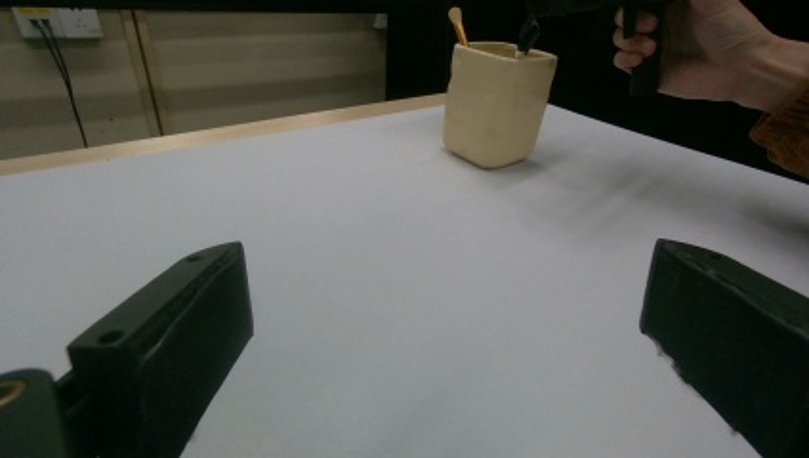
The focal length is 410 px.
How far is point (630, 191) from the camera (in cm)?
41.6
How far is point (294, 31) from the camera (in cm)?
149.7
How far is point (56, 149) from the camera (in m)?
1.19
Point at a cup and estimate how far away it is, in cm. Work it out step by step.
Location: (497, 105)
Opposite edges: (447, 94), (543, 117)
Apparent size = √((543 - 447)² + (117 - 94)²) = 99 px
True size ≈ 10.1 cm
Depth = focal length × true size / apparent size = 410 × 10.1 / 99 = 41.8 cm
